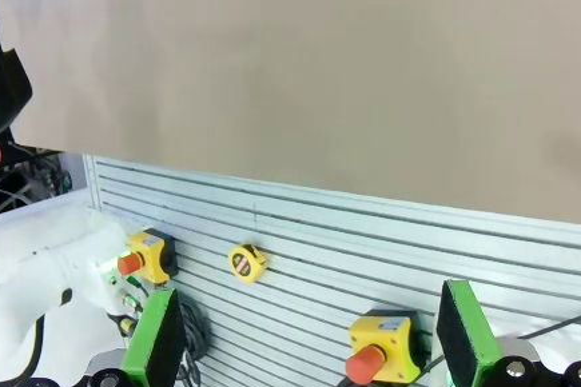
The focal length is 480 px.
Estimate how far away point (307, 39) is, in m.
0.42
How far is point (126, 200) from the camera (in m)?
0.94
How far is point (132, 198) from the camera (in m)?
0.92
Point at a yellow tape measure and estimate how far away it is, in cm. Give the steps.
Position in the image: (247, 262)
Edge pixels: (233, 248), (259, 275)
Size in pixels = sqrt((259 - 233)**2 + (275 - 248)**2) = 37 px
True size ~ 5.8 cm
Distance = focal length * true size / size in pixels = 480 * 5.8 / 37 = 75.2 cm
